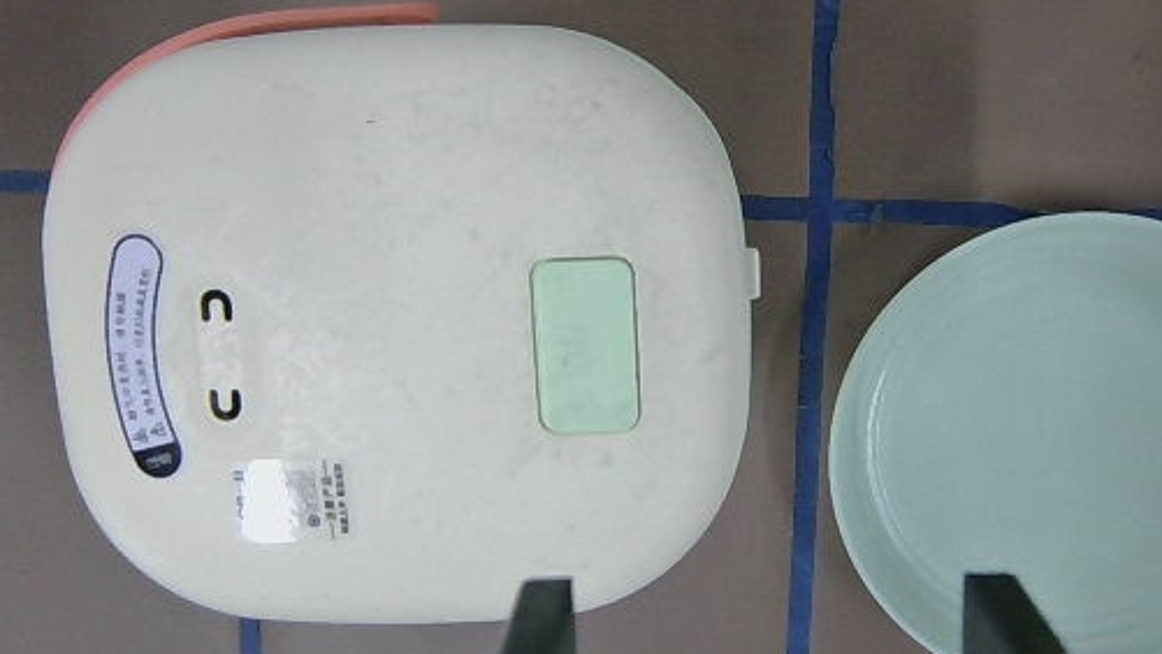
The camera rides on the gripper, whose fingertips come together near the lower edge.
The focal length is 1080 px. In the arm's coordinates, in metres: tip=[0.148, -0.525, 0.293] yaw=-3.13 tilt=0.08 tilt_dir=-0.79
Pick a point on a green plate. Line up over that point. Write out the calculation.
Green plate: at (1086, 409)
Where the gripper would land: (758, 429)
Offset right in the picture ≈ 0.135 m
Offset up in the picture ≈ -0.031 m
Picture right, in the arm's axes = (cos(yaw), sin(yaw)) = (cos(-3.13), sin(-3.13)) = (-1.000, -0.012)
Picture up, in the arm's axes = (-sin(yaw), cos(yaw)) = (0.012, -1.000)
Move = offset right × picture right + offset up × picture up = 0.135 × (-1.000, -0.012) + (-0.031) × (0.012, -1.000) = (-0.135, 0.029) m
Goal = tip + move = (0.148, -0.525) + (-0.135, 0.029) = (0.013, -0.496) m
Distance to move = √((-0.135)² + 0.029²) = 0.138 m
Already lined up (within 0.02 m)? 0.138 ≥ 0.02, so no
